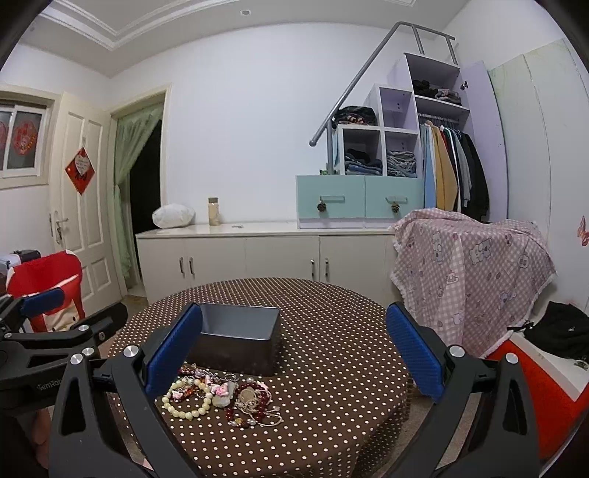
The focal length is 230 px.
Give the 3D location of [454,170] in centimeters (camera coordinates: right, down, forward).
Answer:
(92.3, -40.5, 102.7)

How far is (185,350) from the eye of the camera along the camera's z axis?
0.089 meters

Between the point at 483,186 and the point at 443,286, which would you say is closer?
the point at 443,286

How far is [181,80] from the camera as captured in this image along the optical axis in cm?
143.4

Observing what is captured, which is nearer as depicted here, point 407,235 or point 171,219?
point 407,235

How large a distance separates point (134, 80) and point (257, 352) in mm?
2640

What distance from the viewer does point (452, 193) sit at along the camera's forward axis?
3.391ft

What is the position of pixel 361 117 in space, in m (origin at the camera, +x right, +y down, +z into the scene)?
(0.390, -0.706, 1.133)

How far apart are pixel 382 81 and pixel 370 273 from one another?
1407 millimetres

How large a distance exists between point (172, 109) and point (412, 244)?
2.025 meters

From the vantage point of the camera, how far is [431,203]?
3.532 feet

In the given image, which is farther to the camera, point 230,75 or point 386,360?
point 230,75

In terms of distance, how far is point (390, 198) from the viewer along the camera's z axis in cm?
116.0

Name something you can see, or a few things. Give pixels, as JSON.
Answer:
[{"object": "red box", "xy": [532, 386]}]

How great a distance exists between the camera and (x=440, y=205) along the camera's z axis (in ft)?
3.458

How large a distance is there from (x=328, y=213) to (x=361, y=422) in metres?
1.081

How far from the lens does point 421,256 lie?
944mm

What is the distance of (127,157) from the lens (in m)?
1.723
